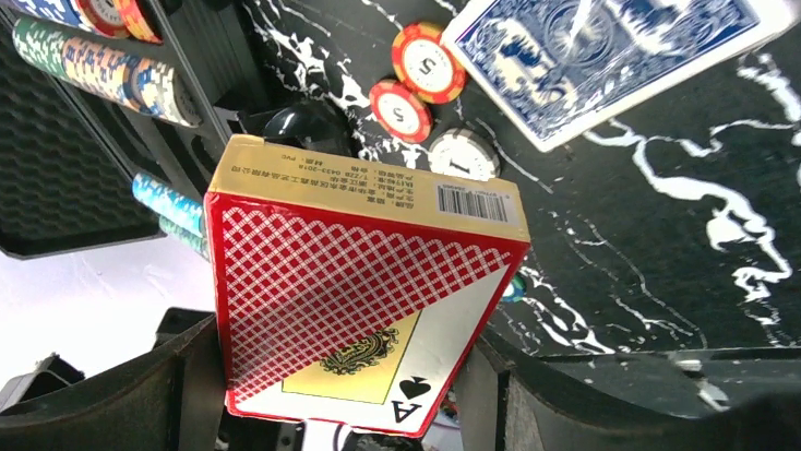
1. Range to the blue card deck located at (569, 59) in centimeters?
Its depth is about 16.4 cm.
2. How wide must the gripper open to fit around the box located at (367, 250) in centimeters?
Maybe 6.1 cm.
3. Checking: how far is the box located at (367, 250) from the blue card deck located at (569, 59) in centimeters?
Close to 12.1 cm.
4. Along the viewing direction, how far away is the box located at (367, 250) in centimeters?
9.5 cm, roughly.
